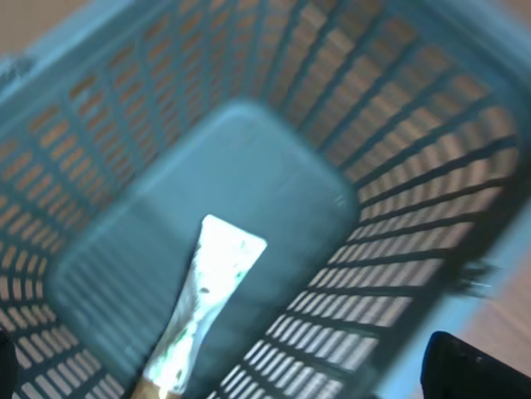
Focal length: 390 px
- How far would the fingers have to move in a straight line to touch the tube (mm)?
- Roughly 343 mm.
